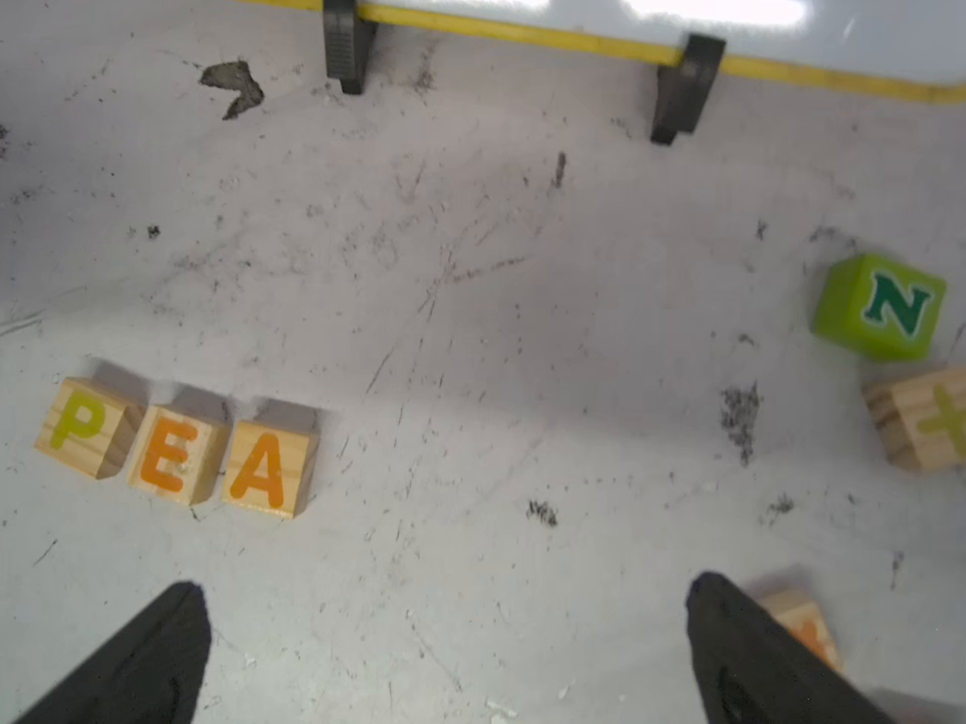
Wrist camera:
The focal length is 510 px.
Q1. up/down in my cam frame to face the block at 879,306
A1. up

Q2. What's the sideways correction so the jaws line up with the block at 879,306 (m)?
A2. right: 0.155

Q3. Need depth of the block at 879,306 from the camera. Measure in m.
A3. 0.181

